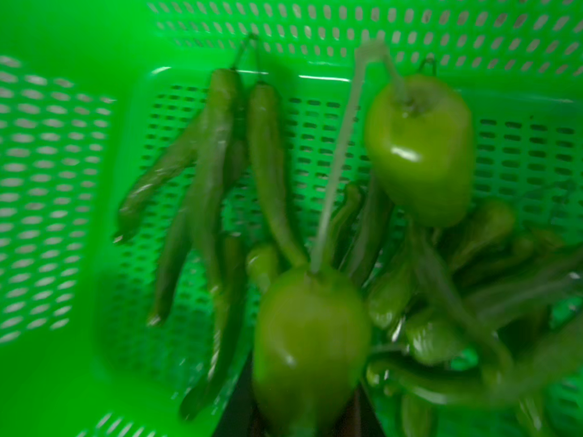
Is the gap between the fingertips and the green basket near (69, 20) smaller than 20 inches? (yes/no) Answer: yes
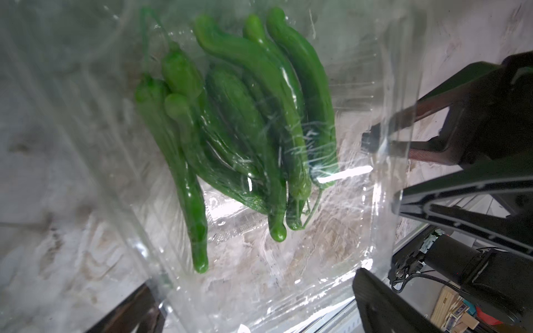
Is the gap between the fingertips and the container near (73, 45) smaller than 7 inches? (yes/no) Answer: yes
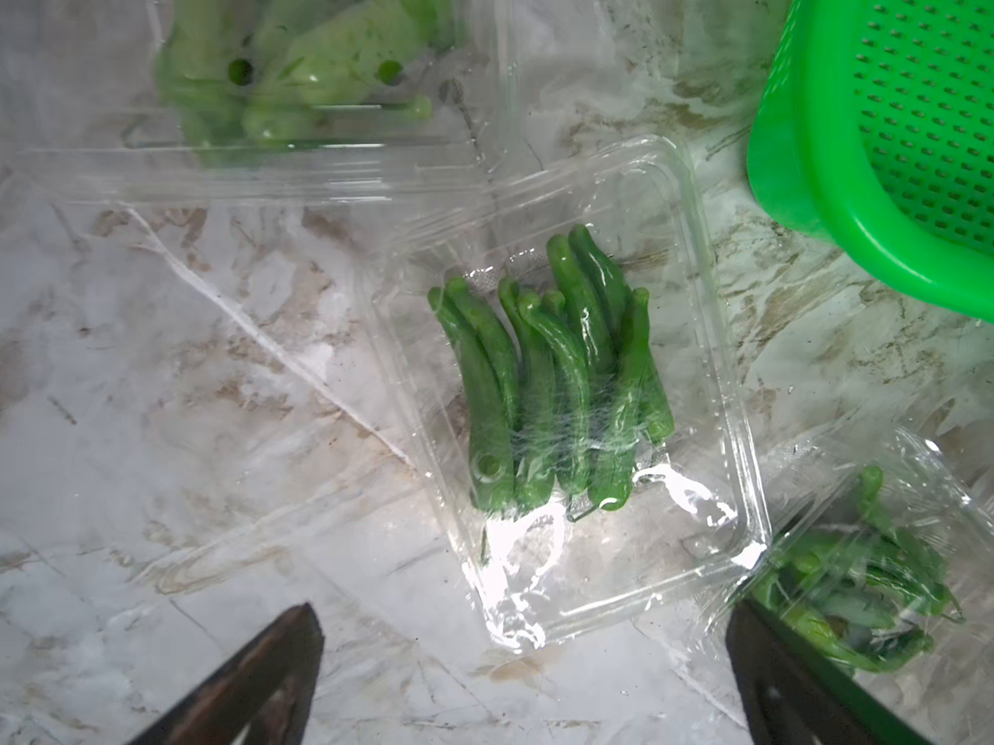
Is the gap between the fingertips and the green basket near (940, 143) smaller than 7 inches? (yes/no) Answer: no
